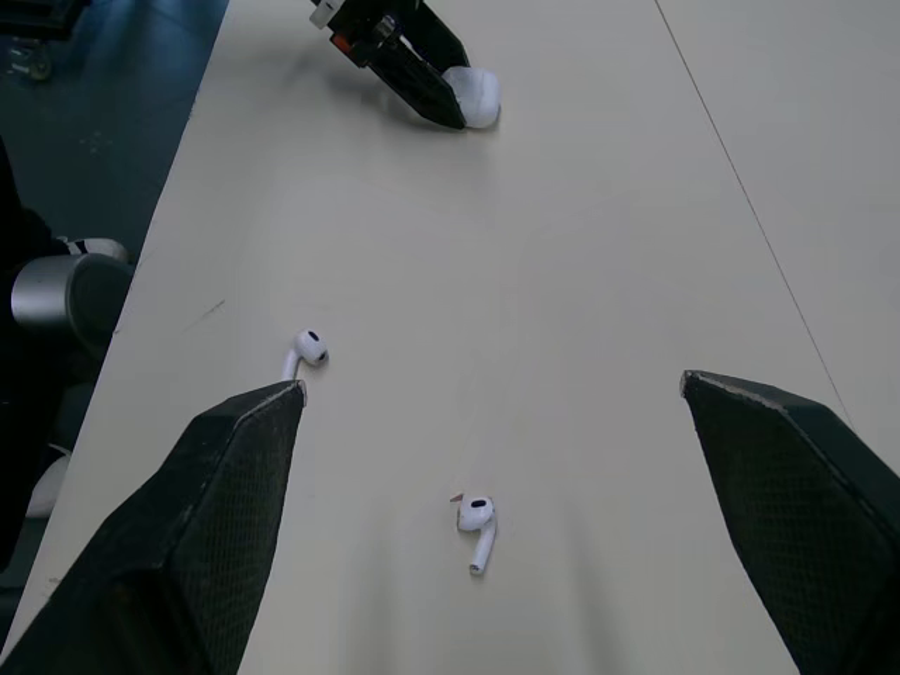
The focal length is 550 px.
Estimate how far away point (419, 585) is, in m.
0.220
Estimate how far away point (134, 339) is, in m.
0.263
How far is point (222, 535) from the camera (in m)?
0.068
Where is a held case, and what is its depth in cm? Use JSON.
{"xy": [476, 96], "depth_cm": 36.7}
